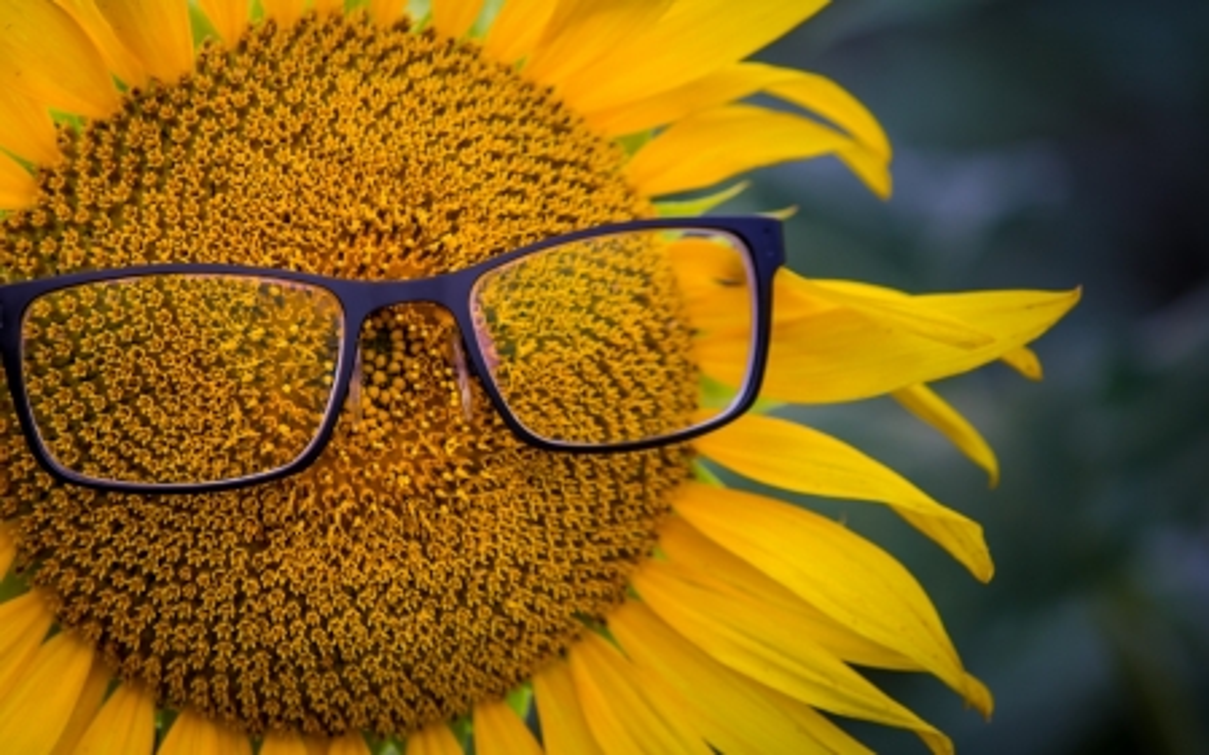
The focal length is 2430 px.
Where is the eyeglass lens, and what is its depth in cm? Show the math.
Position in the image: (181, 374)
Opposite edges: (25, 382), (337, 364)
Span in pixels = sqrt((337 - 25)^2 + (382 - 364)^2) = 313 px
True span: about 5.0 cm
Distance from the camera = focal length * true span / span in pixels = 2430 * 5.0 / 313 = 38.8 cm
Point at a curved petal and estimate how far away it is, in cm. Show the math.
Position in the image: (885, 342)
Opposite edges: (705, 369), (1076, 302)
Span in pixels = sqrt((1076 - 705)^2 + (369 - 302)^2) = 377 px
True span: about 6.8 cm
Distance from the camera = focal length * true span / span in pixels = 2430 * 6.8 / 377 = 43.8 cm
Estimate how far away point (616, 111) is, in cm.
43.7
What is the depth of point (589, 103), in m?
0.432
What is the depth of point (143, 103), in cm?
39.8
